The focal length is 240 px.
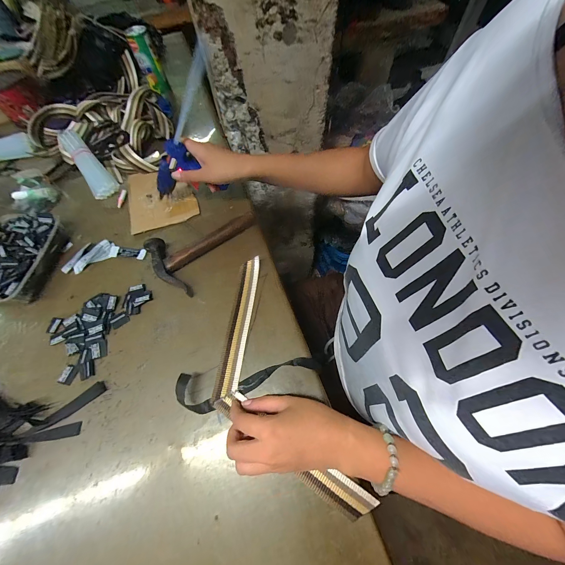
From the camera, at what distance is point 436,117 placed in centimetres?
20.5

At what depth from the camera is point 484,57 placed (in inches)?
6.95

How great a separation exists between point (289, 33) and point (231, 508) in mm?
638

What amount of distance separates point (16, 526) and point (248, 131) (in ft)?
2.187

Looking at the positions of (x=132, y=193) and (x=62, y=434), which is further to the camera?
(x=132, y=193)

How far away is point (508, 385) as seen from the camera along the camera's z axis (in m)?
0.142

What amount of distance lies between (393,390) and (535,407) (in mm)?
97

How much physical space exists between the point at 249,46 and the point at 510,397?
0.521 metres

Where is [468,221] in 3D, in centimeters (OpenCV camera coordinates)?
(12.7, -4.2, 16.5)

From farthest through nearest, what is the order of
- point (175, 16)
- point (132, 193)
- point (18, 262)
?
point (175, 16)
point (132, 193)
point (18, 262)

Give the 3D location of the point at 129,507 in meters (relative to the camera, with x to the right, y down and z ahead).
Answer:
(-0.168, 0.246, 0.264)

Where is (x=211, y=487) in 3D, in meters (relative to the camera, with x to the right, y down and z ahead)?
(-0.079, 0.229, 0.269)

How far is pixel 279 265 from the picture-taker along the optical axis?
96.9 centimetres

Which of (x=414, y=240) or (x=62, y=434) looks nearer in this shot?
(x=414, y=240)

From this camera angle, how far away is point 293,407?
260 mm

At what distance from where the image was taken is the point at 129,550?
24.8 cm

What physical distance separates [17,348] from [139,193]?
327 millimetres

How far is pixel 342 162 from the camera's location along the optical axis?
0.396 m

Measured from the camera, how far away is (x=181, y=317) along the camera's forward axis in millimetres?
366

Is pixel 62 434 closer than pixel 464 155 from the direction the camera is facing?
No

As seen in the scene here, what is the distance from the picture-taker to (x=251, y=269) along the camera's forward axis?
387 millimetres

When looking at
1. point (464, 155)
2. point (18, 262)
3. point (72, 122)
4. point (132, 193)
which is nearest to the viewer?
point (464, 155)

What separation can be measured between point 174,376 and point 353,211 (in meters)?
0.680
